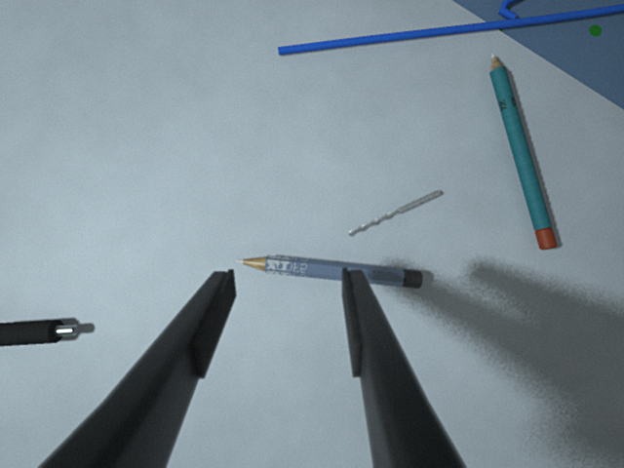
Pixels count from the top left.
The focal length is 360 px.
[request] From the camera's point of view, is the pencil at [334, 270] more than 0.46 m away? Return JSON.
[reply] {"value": false}
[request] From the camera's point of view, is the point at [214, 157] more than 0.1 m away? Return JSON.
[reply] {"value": true}
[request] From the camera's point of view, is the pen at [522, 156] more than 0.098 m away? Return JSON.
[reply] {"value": true}
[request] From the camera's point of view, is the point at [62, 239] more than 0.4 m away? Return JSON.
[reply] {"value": false}
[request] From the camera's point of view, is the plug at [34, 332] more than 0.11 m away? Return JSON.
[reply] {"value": true}
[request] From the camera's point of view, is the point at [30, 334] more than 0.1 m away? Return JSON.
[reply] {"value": true}
